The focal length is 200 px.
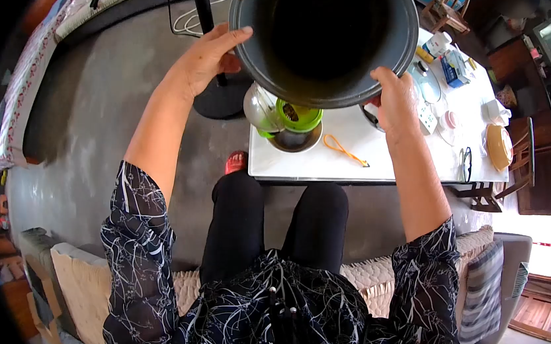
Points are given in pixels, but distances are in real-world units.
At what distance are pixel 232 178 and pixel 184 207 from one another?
1.884 feet

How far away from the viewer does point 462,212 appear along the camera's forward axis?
0.983m

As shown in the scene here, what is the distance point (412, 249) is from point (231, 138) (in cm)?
83.6

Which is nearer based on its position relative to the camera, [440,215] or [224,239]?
[440,215]

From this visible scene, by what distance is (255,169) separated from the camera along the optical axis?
47.0cm

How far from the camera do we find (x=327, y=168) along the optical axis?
0.477m

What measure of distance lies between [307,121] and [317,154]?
0.570 ft

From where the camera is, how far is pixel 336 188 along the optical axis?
0.470 m

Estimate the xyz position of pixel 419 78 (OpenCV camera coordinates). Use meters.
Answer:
(0.486, -0.332, 0.518)

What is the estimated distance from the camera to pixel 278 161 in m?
0.478

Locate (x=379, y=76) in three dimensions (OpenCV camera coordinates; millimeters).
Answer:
(133, -126, 219)

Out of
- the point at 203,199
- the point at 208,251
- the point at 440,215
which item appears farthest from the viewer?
the point at 203,199

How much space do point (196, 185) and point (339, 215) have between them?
694 mm

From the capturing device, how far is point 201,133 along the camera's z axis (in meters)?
0.920

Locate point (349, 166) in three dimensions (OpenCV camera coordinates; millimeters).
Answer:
(183, -15, 481)

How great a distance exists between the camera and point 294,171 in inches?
18.73

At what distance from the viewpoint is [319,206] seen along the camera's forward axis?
451 millimetres

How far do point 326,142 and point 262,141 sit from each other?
15.6cm

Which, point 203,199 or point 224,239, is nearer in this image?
point 224,239

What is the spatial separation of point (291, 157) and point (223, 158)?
0.515 m

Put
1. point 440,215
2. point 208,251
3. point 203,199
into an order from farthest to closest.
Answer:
1. point 203,199
2. point 208,251
3. point 440,215

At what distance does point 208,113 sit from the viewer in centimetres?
92.3
